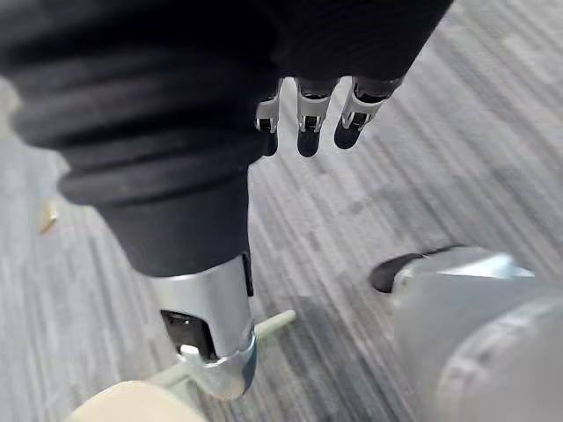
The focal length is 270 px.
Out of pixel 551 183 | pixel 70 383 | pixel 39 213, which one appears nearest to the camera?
pixel 551 183

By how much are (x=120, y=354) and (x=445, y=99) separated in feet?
3.512

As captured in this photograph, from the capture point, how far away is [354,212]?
0.599 meters

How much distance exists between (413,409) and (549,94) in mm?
658

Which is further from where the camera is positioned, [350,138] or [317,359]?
[317,359]

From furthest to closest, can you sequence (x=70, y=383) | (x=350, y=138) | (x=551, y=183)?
(x=70, y=383), (x=551, y=183), (x=350, y=138)

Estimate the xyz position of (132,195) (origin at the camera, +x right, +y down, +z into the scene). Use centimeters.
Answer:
(-2.3, -0.4, 4.2)

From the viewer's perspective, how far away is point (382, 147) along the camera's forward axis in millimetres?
602

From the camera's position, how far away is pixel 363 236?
22.96 inches

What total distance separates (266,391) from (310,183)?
493mm

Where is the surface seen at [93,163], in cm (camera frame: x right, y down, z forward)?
(-2.8, -0.9, 4.0)

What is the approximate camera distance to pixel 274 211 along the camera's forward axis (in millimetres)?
677

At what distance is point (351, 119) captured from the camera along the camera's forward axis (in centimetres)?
13.4

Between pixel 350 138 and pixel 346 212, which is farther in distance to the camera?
pixel 346 212

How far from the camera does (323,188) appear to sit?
63.8cm

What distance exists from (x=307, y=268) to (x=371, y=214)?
190 mm

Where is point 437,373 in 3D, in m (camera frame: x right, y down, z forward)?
(0.116, 0.109, 0.189)

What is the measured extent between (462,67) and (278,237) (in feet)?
1.810

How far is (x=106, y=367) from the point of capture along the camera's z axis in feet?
2.590

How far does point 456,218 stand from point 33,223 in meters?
1.533

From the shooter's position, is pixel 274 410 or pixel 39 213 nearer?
pixel 274 410

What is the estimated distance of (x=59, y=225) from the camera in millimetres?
1042

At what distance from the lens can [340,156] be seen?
63.5 centimetres
